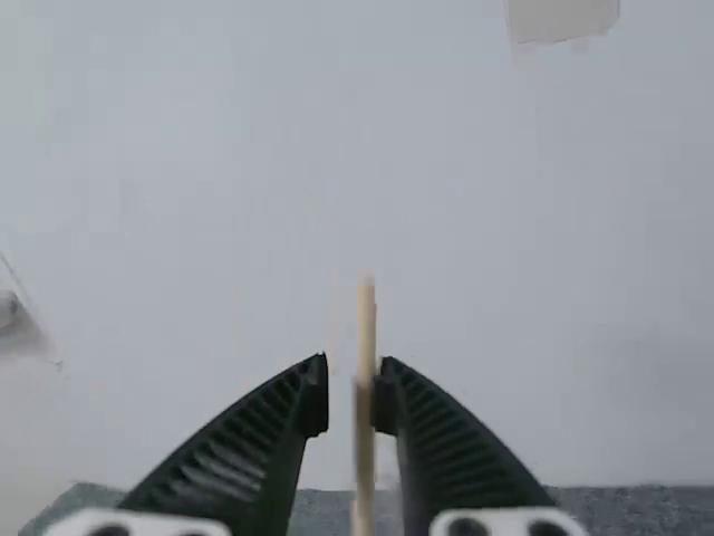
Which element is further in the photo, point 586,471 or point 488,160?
point 586,471

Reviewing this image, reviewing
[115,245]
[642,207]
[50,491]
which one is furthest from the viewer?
[50,491]

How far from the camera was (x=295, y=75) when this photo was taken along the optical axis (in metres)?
0.329

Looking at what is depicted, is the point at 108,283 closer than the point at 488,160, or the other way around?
the point at 488,160

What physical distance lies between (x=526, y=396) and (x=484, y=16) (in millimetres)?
283

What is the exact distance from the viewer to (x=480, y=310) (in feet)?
1.258

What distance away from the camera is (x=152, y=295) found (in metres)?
0.416

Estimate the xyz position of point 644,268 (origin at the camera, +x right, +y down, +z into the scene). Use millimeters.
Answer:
(190, 0, 348)

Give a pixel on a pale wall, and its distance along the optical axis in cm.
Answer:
(357, 146), 34.2 cm

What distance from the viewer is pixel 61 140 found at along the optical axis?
37.1cm

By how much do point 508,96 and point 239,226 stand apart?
0.686 ft

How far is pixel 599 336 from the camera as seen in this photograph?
1.236ft

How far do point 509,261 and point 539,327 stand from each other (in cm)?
6.1

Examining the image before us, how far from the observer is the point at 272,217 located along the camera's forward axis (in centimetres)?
37.1

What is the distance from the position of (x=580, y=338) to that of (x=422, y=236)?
0.144m

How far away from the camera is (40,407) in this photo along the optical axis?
1.603 feet

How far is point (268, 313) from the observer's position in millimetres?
406

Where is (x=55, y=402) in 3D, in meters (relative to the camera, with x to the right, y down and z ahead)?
(-0.300, 0.128, 0.483)
